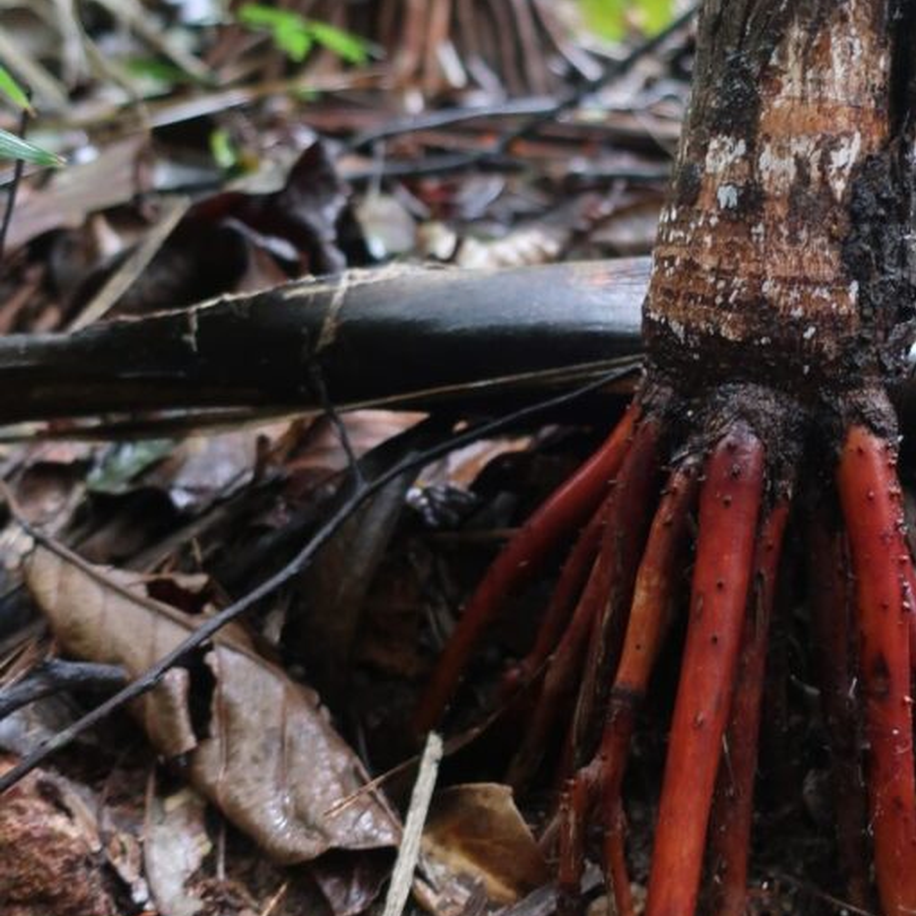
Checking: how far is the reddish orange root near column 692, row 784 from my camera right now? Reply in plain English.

Along the camera's viewing axis, the reddish orange root near column 692, row 784 is 43.4 centimeters out.

